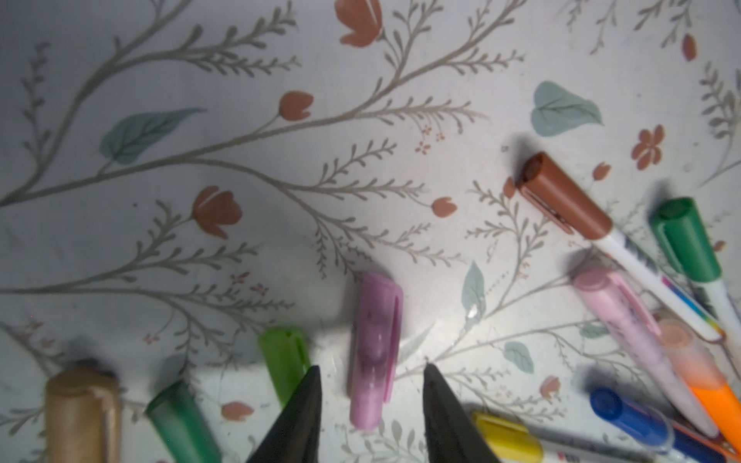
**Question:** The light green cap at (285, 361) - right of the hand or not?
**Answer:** No.

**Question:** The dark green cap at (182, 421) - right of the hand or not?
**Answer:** No.

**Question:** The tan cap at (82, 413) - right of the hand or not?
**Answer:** No.

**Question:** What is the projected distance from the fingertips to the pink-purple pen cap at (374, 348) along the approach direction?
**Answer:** 0.5 centimeters.

